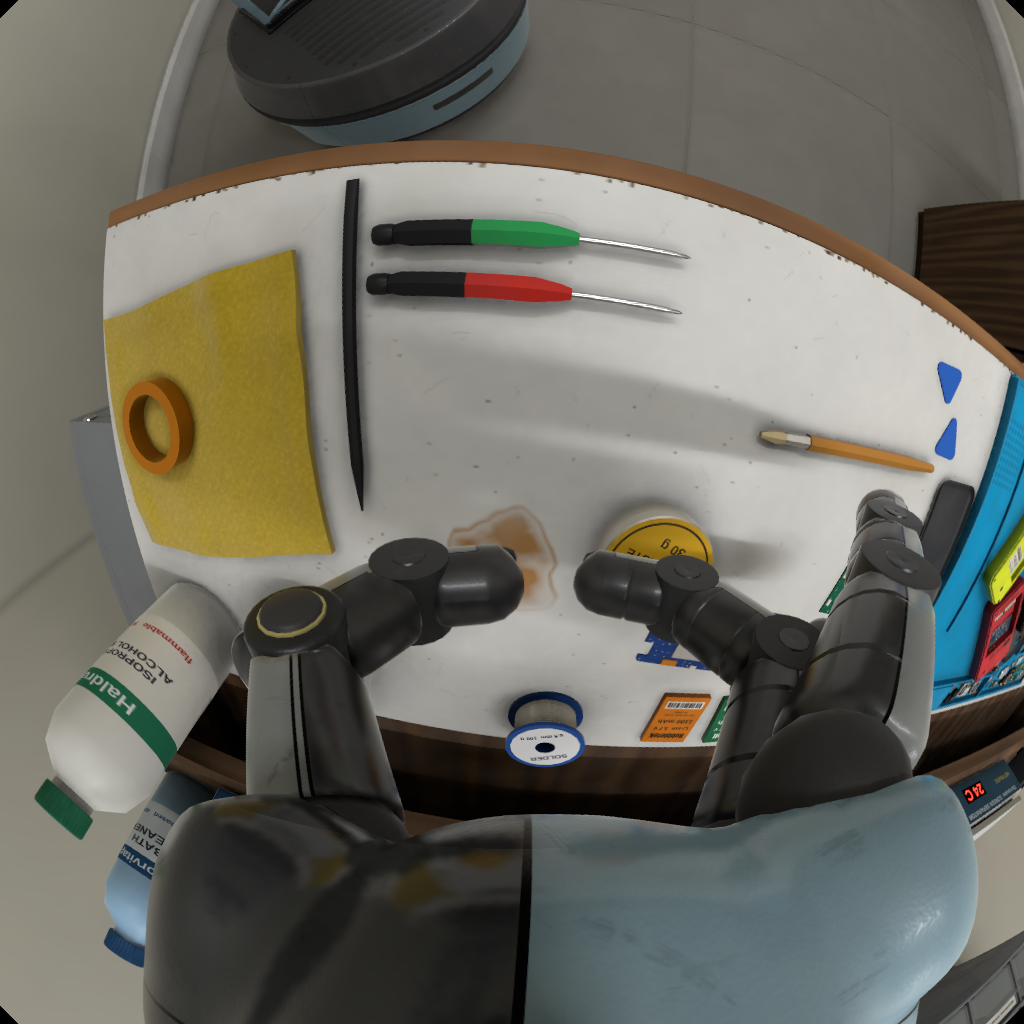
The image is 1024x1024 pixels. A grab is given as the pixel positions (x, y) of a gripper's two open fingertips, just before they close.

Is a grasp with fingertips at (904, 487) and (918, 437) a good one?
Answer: No

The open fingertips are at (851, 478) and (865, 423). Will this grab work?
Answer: Yes

